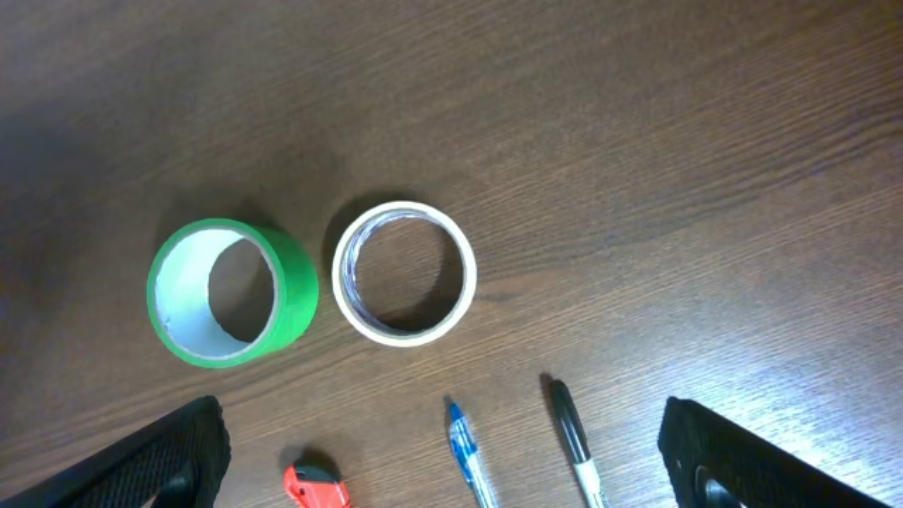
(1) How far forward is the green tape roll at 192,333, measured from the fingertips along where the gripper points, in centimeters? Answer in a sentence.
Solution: In the gripper's forward direction, the gap from the tips to the green tape roll at 192,333 measures 17.0 cm.
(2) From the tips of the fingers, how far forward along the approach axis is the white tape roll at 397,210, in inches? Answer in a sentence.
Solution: Along the tool axis, the white tape roll at 397,210 sits beyond the tool tip by 8.0 in.
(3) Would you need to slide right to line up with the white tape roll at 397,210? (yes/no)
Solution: No.
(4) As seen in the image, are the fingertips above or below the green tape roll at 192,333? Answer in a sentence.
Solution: In the image, the fingertips are below the green tape roll at 192,333.
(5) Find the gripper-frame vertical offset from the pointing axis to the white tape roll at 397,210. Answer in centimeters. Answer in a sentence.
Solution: The up/down offset of the white tape roll at 397,210 from the tool axis, in the gripper's frame, is 2.6 cm down.
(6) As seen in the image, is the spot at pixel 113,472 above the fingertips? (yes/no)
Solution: No.
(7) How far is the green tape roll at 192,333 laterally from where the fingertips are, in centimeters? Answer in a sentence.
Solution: Lining my fingers up with the green tape roll at 192,333 takes a sideways move of 16.4 cm left.
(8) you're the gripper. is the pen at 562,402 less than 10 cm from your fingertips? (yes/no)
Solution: No.
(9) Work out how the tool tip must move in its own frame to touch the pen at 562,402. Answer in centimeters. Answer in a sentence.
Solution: The fingertips will meet the pen at 562,402 after a gripper-frame move of 7.2 cm right, 13.5 cm down and 15.2 cm forward.
